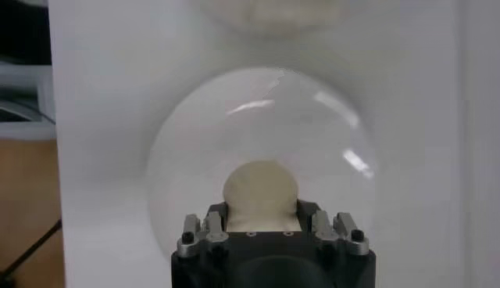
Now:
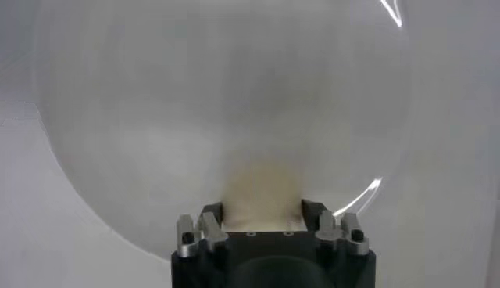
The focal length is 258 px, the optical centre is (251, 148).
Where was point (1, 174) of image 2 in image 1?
[124, 256]
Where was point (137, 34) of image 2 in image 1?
[199, 164]
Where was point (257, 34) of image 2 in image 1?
[270, 152]
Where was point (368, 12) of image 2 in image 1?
[341, 128]
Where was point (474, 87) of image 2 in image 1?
[428, 160]
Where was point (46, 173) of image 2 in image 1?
[148, 252]
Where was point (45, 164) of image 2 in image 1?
[148, 247]
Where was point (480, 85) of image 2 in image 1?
[432, 158]
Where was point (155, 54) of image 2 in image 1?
[209, 173]
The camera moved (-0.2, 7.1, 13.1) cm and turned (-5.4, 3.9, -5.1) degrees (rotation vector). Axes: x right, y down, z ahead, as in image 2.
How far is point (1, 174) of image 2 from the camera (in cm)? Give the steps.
Same point in image 1: (124, 256)
Lens distortion: small
Corrected for the turn = (124, 256) rotated by (5.4, -3.9, 5.1) degrees = (98, 220)
Shift in x = 98 - 1 = 97 px
Pixels from centre = 98 - 251 = -153 px
Depth = (focal length × move right - pixels from centre × move ahead) / shift = (258 × (-0.2) - (-153) × 13.1) / 97 = (-51.6 - (-2004.3)) / 97 = 1952.7 / 97 = 20.1 cm
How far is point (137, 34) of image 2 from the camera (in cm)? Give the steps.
Same point in image 1: (199, 164)
Lens distortion: small
Corrected for the turn = (199, 164) rotated by (5.4, -3.9, 5.1) degrees = (180, 134)
Shift in y = 134 - 34 = 100 px
Pixels from centre = 134 - 148 = -14 px
Depth = (focal length × move down - pixels from centre × move ahead) / shift = (258 × 7.1 - (-14) × 13.1) / 100 = (1831.8 - (-183.4)) / 100 = 2015.2 / 100 = 20.2 cm
